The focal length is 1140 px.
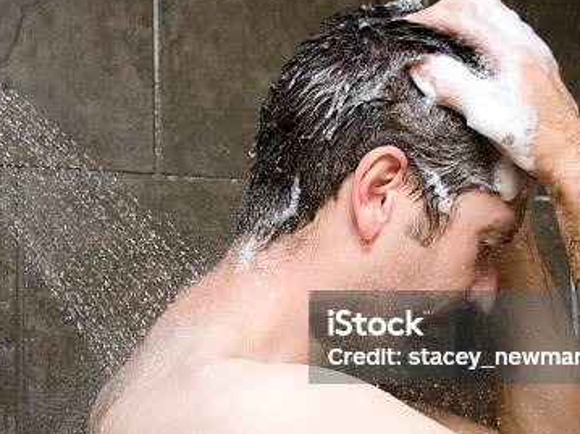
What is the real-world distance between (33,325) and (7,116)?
0.90 feet

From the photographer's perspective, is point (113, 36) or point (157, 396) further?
point (113, 36)

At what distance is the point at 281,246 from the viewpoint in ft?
3.51

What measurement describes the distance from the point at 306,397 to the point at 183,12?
0.85 m

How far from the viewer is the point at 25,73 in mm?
1487

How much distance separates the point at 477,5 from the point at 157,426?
51 centimetres

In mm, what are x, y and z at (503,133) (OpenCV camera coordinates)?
(195, -77, 1063)

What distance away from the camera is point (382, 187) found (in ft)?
3.44

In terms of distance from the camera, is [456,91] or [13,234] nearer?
[456,91]

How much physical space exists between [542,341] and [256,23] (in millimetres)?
651

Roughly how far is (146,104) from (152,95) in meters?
0.02

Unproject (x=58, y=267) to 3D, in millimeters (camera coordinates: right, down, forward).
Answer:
(-303, 66, 1487)

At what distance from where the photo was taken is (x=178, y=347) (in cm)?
102

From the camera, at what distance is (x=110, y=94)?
5.06 ft

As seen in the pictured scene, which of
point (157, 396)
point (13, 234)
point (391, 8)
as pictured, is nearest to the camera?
point (157, 396)

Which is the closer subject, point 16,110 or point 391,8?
point 391,8

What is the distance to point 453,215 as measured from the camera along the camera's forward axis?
42.2 inches

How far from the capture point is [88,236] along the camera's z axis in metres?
1.50

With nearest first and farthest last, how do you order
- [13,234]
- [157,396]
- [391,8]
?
[157,396] < [391,8] < [13,234]

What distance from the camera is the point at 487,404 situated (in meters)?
1.34

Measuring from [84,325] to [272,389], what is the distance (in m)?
0.66

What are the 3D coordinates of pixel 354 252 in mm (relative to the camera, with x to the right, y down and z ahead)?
(59, 33, 1051)

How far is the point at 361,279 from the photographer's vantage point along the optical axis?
1.06 m
